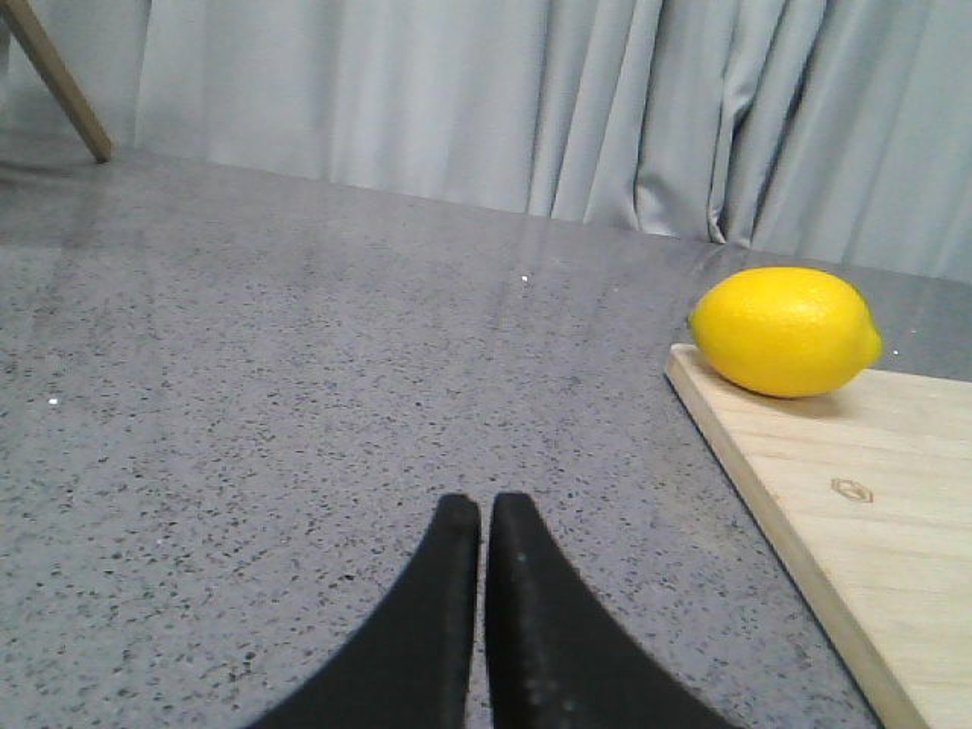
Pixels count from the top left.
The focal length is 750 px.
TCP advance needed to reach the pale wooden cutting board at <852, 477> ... 0.185 m.
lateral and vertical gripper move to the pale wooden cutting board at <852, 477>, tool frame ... Right 0.161 m, then down 0.101 m.
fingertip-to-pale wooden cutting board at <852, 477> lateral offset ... Right 0.161 m.
